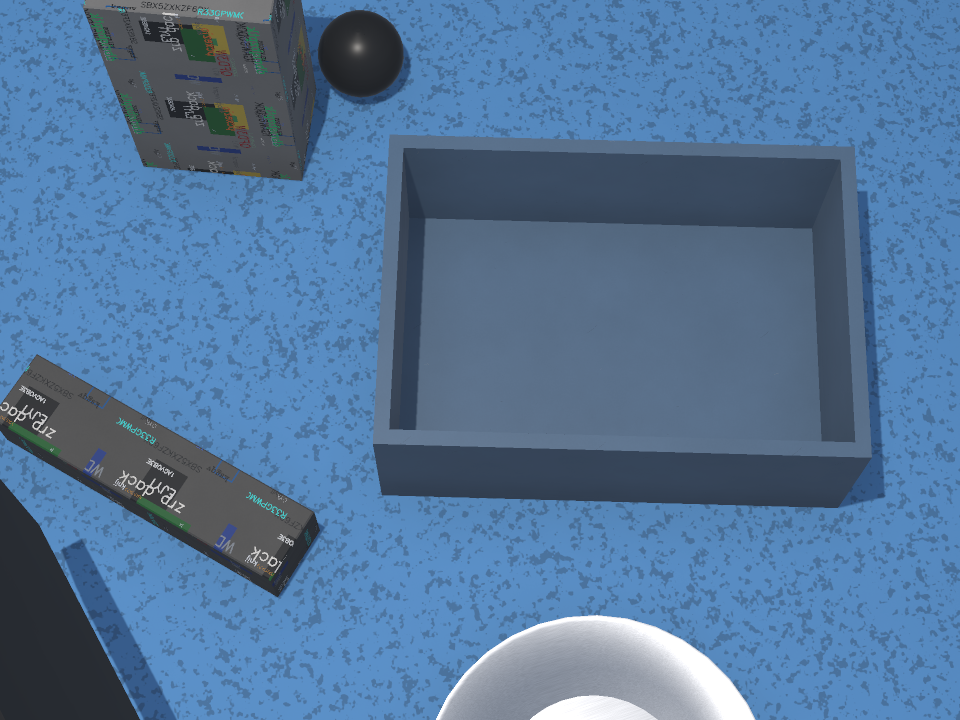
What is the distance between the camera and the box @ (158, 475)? Depth: 92.9 centimeters.
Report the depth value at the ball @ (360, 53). The ball @ (360, 53) sits about 101.2 centimeters away.
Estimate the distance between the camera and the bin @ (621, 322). Somewhere near 99.9 centimeters.
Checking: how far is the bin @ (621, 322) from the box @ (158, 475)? They're about 27.5 centimeters apart.
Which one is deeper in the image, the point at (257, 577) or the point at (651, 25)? The point at (651, 25), it's more distant.
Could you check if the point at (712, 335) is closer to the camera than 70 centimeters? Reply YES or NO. NO
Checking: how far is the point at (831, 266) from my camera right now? I'd say 95.8 centimeters.
